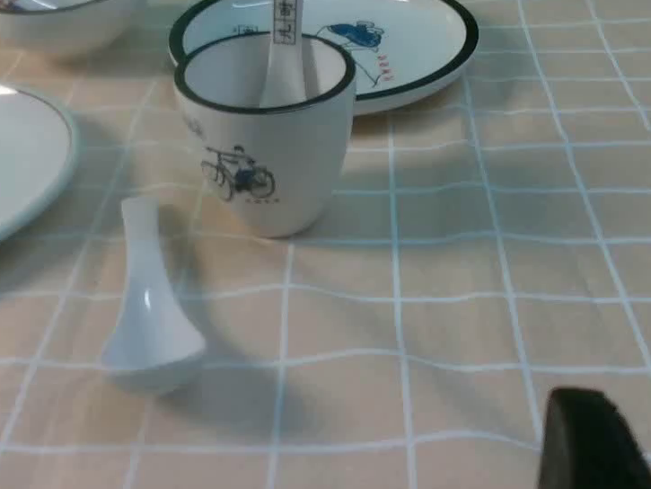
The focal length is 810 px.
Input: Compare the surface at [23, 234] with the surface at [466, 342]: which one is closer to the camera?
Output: the surface at [466, 342]
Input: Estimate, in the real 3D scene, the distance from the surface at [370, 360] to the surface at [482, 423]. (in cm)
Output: 5.0 centimetres
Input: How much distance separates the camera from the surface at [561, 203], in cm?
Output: 38.2 centimetres
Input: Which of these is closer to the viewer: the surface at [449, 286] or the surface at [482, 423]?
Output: the surface at [482, 423]
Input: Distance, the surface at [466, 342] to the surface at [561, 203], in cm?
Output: 10.4 centimetres
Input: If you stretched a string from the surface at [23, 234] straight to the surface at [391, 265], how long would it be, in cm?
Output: 17.3 centimetres
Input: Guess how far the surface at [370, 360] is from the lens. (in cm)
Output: 31.3 centimetres
